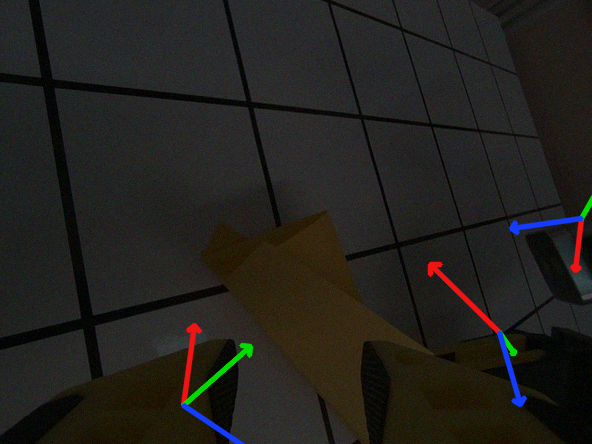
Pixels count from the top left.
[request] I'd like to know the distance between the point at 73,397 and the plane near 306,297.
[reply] Roughly 10.5 cm in a straight line.
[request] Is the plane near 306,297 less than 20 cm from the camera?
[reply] Yes
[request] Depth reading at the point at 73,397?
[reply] 6.4 cm.
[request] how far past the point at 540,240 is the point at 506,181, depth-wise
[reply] About 22.5 cm.
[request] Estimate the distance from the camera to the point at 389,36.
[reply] That's 33.3 cm.
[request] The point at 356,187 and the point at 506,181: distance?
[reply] Roughly 25.9 cm in a straight line.
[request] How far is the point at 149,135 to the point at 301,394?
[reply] I get 14.9 cm.
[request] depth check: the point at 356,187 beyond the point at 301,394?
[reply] Yes
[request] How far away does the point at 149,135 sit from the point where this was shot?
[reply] About 17.2 cm from the camera.
